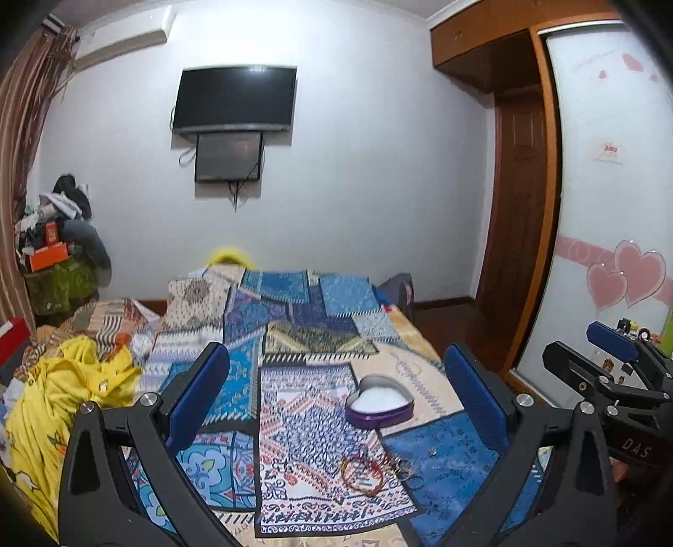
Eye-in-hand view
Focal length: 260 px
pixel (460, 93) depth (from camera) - 64 in.
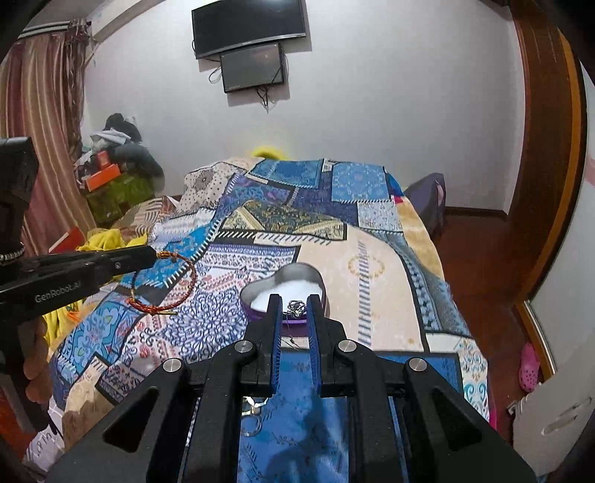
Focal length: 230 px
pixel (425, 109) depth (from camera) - 44 in.
